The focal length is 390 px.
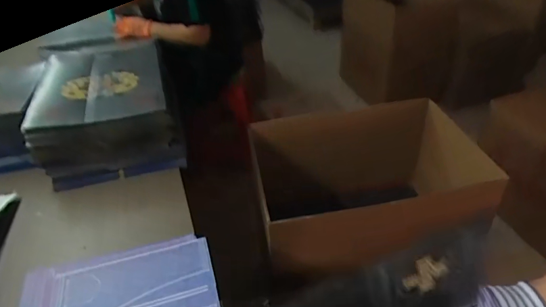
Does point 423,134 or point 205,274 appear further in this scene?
point 423,134

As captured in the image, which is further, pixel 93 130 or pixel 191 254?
pixel 93 130

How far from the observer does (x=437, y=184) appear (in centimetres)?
163.8

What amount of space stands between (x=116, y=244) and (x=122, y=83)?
411 millimetres

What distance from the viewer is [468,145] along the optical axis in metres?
1.57

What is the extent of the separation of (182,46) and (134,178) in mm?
1687

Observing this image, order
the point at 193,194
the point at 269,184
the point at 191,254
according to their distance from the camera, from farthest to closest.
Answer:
the point at 193,194, the point at 269,184, the point at 191,254

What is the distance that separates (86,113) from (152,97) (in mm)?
155

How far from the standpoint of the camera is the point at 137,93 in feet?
3.30

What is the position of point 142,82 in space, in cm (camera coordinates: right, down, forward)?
(-33.3, -18.2, 101.3)

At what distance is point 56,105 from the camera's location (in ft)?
2.96

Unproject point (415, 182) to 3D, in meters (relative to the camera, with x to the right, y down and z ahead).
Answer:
(0.587, 0.118, 1.611)

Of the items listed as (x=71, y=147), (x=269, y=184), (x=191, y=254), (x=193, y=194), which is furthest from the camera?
(x=193, y=194)

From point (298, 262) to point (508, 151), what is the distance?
1181 millimetres

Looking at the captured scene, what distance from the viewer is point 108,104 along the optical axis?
0.98m

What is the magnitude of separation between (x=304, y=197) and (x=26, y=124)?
991 mm

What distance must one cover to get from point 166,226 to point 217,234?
1164 mm

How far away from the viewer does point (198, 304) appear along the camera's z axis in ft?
2.04

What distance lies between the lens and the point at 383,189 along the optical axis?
1.58 meters

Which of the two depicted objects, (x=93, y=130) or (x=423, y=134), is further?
(x=423, y=134)

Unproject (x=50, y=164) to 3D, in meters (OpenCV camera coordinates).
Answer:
(-0.499, 0.025, 0.897)

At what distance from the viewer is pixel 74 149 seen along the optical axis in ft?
2.98

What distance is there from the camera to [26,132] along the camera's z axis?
85.7cm
